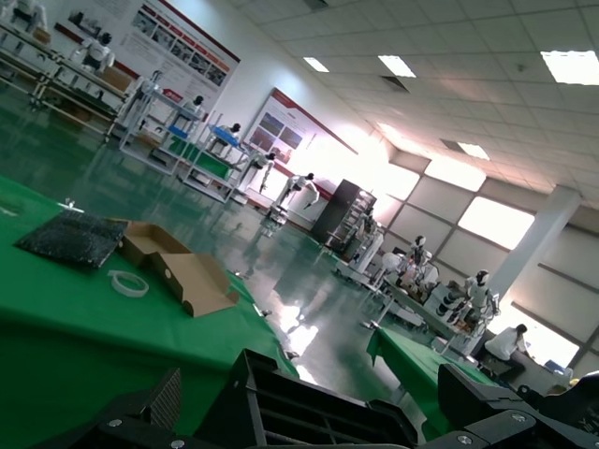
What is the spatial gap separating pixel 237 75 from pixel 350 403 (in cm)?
828.6

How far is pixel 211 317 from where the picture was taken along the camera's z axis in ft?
3.306

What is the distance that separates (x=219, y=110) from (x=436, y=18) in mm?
4885

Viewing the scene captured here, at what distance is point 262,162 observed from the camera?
26.130 feet

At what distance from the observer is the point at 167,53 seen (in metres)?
7.284

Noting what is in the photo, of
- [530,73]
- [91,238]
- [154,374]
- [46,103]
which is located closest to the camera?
[154,374]

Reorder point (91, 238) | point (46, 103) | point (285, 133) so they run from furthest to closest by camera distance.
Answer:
point (285, 133)
point (46, 103)
point (91, 238)

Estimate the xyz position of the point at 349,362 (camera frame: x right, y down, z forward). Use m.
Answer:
(0.525, 1.396, 3.664)

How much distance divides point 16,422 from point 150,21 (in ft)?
26.190

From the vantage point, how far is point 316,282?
19.253 feet

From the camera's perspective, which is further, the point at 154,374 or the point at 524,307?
the point at 524,307

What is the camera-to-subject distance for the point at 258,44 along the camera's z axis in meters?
8.015

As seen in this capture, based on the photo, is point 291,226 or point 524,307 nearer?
point 524,307

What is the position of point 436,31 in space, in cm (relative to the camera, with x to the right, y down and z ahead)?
(182.4, -250.6, 475.8)

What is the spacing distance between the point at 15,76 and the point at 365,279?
703.2cm

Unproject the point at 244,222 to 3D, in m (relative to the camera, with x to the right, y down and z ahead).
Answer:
(-0.967, -0.015, 6.810)

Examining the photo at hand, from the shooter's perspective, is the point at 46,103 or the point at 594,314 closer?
the point at 46,103

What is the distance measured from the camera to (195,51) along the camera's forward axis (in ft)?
24.590

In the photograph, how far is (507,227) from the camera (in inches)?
312.37

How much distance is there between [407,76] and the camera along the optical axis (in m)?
6.303

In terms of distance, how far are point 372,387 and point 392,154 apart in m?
7.980

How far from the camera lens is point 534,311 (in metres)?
6.945

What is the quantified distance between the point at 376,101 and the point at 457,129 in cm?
188.3
